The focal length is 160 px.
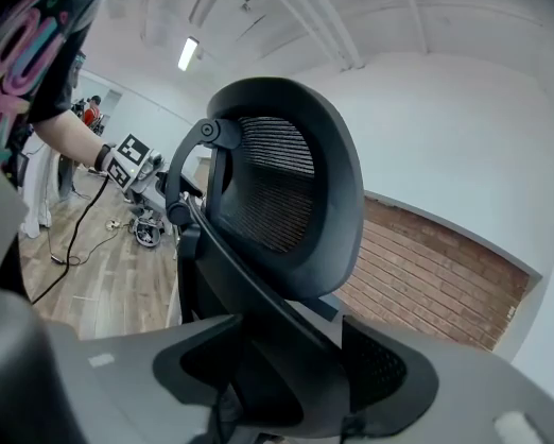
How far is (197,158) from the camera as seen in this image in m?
3.20

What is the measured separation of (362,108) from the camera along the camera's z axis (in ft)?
3.17

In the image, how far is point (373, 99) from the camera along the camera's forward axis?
3.029 feet

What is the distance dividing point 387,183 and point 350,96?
2.868ft

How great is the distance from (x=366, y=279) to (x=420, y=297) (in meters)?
0.30

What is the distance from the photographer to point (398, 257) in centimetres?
70.0

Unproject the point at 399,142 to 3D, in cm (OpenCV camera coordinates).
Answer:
(69.6, -47.9, 74.5)

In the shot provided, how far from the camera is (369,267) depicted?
0.79 metres

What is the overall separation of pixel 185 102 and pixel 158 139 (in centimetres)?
90.7

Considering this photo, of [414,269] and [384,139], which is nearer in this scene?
[414,269]

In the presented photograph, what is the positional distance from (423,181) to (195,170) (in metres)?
3.74

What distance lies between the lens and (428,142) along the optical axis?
62.7 centimetres

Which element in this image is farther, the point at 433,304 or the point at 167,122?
the point at 167,122

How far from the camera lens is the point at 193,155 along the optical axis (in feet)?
10.43

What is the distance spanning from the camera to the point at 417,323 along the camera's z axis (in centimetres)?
52.7

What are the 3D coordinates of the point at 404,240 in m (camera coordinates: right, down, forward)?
(0.676, 0.086, 0.701)

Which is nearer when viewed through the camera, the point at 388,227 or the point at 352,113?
the point at 388,227

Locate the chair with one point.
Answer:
[289,183]
